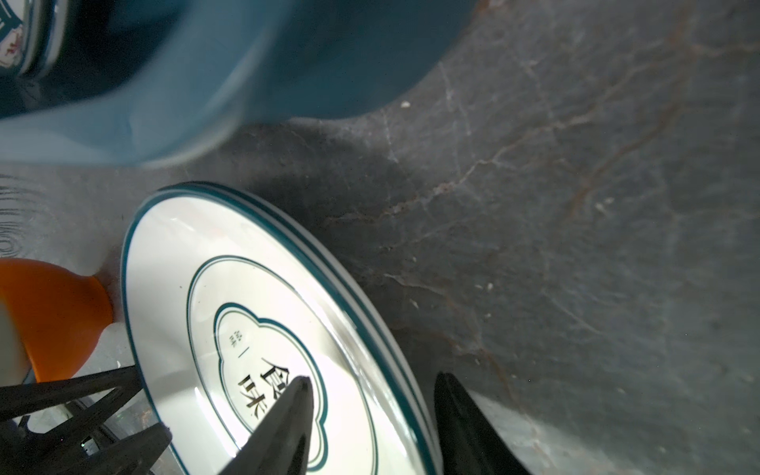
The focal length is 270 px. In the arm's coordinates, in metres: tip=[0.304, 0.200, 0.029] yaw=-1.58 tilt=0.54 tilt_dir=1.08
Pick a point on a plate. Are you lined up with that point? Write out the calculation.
Plate: at (246, 310)
Where the gripper would land: (391, 353)
Error right in the image ≈ -0.071 m
Error up in the image ≈ 0.008 m
Image right, in the arm's axes = (cos(yaw), sin(yaw)) = (cos(-1.58), sin(-1.58)) = (-0.009, -1.000)
Image up, in the arm's axes = (-sin(yaw), cos(yaw)) = (1.000, -0.009)
Move = error right × image right + error up × image up = -0.071 × (-0.009, -1.000) + 0.008 × (1.000, -0.009) = (0.009, 0.071) m
Goal = tip + move = (0.304, 0.200) + (0.009, 0.071) = (0.313, 0.271) m
Length of the move = √(0.009² + 0.071²) = 0.072 m
Lined up (within 0.02 m)? 0.072 ≥ 0.02, so no
